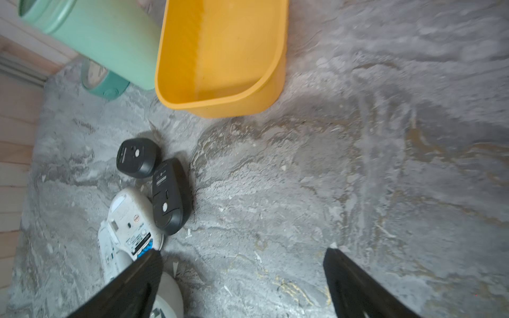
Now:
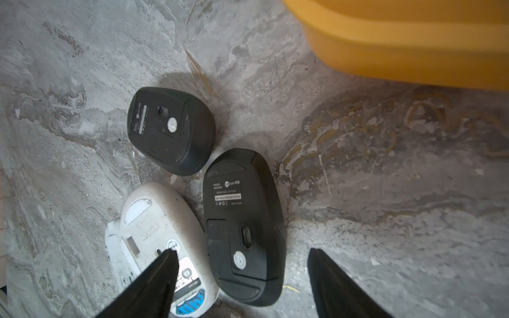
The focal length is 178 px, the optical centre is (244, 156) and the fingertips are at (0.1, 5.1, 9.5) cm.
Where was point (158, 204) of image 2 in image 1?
[129, 196]
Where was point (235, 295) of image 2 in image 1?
[162, 225]
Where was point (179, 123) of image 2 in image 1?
[140, 151]
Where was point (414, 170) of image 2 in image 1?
[236, 150]
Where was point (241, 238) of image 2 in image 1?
[166, 196]
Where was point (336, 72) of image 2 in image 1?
[206, 118]
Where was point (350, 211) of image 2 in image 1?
[218, 176]
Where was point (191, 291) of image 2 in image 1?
[145, 242]
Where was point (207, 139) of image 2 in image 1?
[153, 157]
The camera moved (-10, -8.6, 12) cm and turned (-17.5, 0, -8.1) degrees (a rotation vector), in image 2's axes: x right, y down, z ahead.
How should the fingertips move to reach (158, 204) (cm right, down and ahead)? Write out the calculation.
Same point in image 1: (129, 196)
Lens distortion: small
Corrected for the turn = (129, 196) rotated by (17.5, 0, 8.1) degrees = (129, 125)
Shift in y = 125 − 204 = -79 px
Pixels from centre = 125 − 156 = -31 px
Depth = (focal length × move down − pixels from centre × move ahead) / shift = (178 × (-8.6) − (-31) × 12) / (-79) = (-1530.8 − (-372)) / (-79) = -1158.8 / (-79) = 14.7 cm
Right of the camera ≈ -7.0 cm
Down from the camera ≈ 3.7 cm
Offset = (right, down, depth) − fingertips = (-7.0, 3.7, 14.7) − (0.1, 5.1, 9.5) = (-7.1, -1.4, 5.2) cm
Between the fingers? no
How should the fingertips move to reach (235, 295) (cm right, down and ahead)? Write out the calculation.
Same point in image 1: (162, 225)
Lens distortion: small
Corrected for the turn = (162, 225) rotated by (17.5, 0, 8.1) degrees = (162, 156)
Shift in y = 156 − 295 = -139 px
Pixels from centre = 156 − 156 = 0 px
Depth = (focal length × move down − pixels from centre × move ahead) / shift = (178 × (-8.6) − 0 × 12) / (-139) = (-1530.8 − 0) / (-139) = -1530.8 / (-139) = 11.0 cm
Right of the camera ≈ -0.5 cm
Down from the camera ≈ 8.0 cm
Offset = (right, down, depth) − fingertips = (-0.5, 8.0, 11.0) − (0.1, 5.1, 9.5) = (-0.6, 2.9, 1.5) cm
Between the fingers? no
